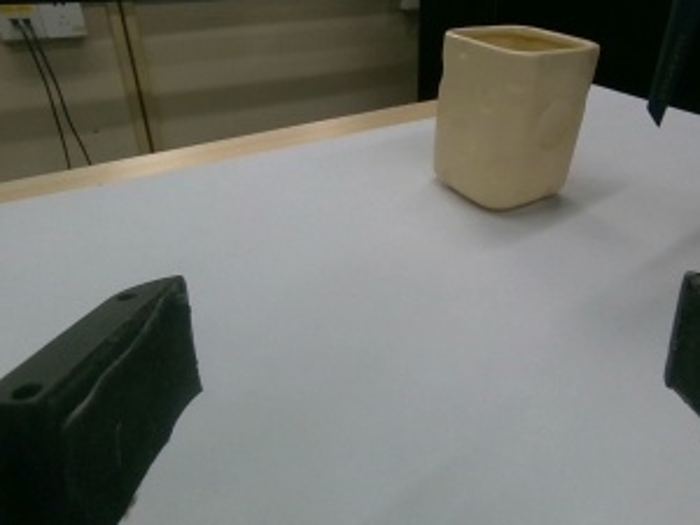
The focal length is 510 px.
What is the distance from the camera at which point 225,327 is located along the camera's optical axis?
0.254 metres

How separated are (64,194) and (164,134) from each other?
3.943 ft

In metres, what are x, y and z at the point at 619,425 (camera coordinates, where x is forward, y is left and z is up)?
(0.204, -0.112, -0.068)

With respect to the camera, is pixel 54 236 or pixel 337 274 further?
pixel 54 236

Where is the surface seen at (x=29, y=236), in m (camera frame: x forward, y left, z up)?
(0.324, 0.198, 0.016)

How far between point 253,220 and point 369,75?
1497mm

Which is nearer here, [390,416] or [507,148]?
[390,416]

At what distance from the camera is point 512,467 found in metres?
0.189

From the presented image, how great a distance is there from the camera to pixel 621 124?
506mm

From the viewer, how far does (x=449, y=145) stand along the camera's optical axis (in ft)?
1.169

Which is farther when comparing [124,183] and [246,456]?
[124,183]

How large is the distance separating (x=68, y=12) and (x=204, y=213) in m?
1.156

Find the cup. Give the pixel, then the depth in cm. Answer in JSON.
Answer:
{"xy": [514, 113], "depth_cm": 30.7}

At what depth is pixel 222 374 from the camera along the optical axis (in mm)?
229

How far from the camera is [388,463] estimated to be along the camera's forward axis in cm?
19.2

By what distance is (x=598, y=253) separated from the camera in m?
0.311

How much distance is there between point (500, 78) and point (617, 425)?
0.206m

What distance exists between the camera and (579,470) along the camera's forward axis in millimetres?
188
